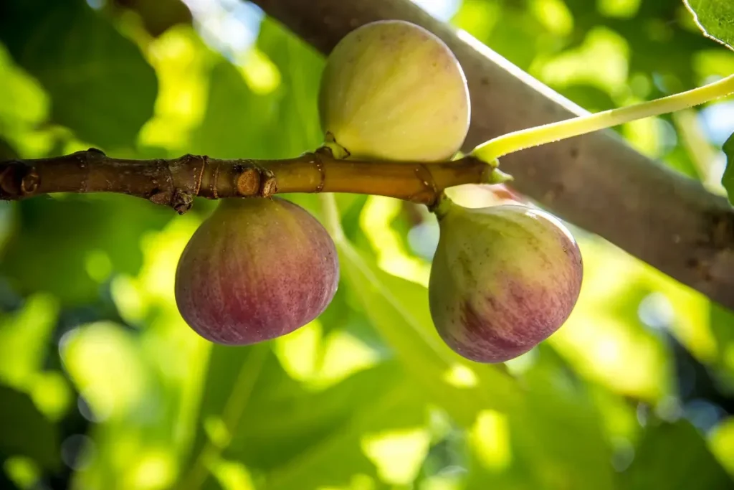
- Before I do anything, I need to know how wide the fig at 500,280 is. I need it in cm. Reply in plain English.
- Width-wise, the fig at 500,280 comes in at 4.5 centimeters.
